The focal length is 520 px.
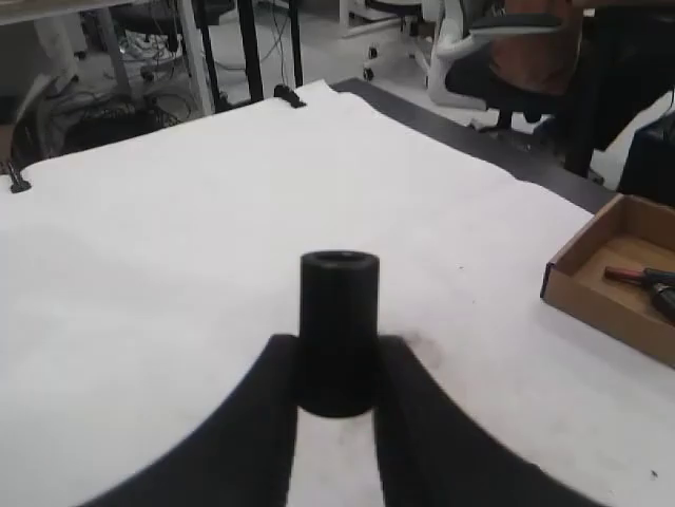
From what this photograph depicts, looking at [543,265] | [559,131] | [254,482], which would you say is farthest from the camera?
[559,131]

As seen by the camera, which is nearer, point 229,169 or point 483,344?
point 483,344

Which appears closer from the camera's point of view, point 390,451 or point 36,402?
point 390,451

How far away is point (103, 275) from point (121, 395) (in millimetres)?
154

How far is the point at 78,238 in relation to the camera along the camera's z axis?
553 mm

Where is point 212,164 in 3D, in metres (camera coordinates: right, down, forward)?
(-0.165, -0.086, 0.677)

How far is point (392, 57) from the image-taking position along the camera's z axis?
3142 millimetres

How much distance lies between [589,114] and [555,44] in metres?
0.249

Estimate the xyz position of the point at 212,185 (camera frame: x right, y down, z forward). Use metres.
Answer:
(-0.155, -0.055, 0.634)

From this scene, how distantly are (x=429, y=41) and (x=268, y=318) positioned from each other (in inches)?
113.32

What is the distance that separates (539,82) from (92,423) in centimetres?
156.4

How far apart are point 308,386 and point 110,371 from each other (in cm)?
35.0

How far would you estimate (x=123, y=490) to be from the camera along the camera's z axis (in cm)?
6.2

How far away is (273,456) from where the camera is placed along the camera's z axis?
7.8cm

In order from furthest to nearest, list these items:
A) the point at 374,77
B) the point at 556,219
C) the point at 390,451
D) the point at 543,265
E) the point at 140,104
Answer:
1. the point at 374,77
2. the point at 140,104
3. the point at 556,219
4. the point at 543,265
5. the point at 390,451

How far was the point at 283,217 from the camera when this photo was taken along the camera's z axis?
0.575 m

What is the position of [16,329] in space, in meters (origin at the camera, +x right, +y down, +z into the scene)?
(-0.277, 0.085, 0.448)

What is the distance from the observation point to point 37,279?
1.641 ft

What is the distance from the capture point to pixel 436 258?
0.508 metres

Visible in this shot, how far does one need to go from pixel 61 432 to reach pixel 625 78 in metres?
1.521

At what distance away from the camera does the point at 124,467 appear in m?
0.341

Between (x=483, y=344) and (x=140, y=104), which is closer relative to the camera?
(x=483, y=344)

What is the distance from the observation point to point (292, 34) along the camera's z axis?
226.0cm
